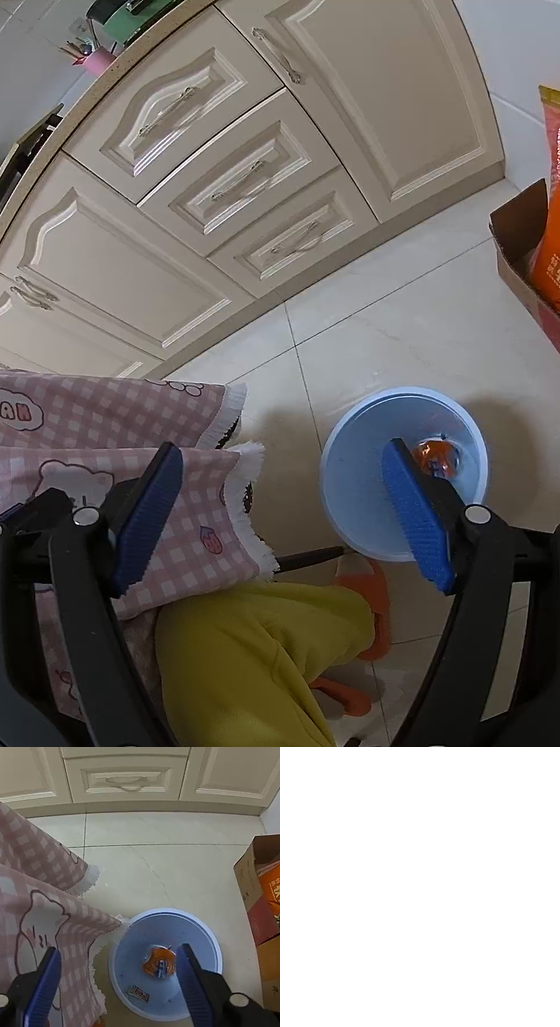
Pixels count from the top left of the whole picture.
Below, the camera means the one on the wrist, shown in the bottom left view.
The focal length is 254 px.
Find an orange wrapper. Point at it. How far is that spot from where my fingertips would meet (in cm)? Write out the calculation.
Where the fingertips would meet: pixel (116, 953), depth ≈ 13.1 cm
Orange wrapper: pixel (158, 961), depth ≈ 71.2 cm
Ahead = object depth − fingertip depth = 71.2 − 13.1 = 58.1 cm
Right of the fingertips ≈ 12.0 cm
Down from the fingertips ≈ 18.1 cm
Distance = √(ahead² + right² + down²) = √(58.1² + 12.0² + 18.1²) = 62.0 cm
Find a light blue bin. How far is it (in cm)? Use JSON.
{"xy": [197, 930], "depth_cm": 55.2}
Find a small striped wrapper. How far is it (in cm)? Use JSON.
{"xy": [140, 992], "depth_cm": 68.1}
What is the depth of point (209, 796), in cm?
88.4
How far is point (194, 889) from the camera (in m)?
0.86
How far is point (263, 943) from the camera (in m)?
0.71
